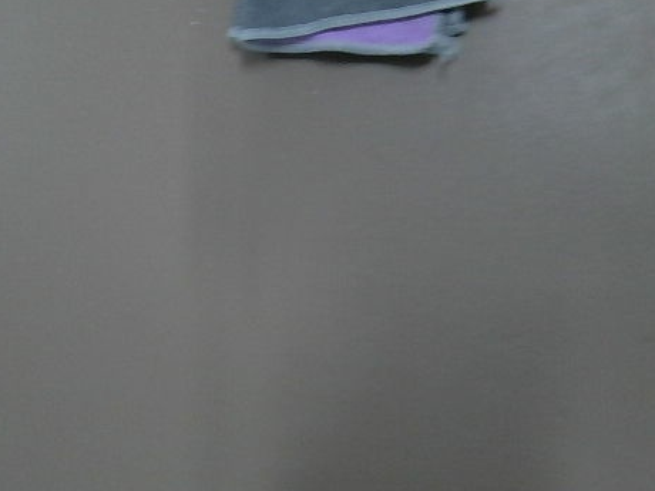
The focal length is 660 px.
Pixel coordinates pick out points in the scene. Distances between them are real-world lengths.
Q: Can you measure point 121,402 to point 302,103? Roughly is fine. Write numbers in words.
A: nineteen centimetres
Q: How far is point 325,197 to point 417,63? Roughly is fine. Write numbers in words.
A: eight centimetres
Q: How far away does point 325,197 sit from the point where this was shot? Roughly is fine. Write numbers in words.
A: thirty-four centimetres
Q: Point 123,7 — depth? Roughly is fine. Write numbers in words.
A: thirty-nine centimetres
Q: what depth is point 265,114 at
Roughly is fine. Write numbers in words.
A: thirty-six centimetres
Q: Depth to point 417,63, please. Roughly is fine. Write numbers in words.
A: thirty-four centimetres
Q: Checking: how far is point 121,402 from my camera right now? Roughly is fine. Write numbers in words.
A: thirty-five centimetres
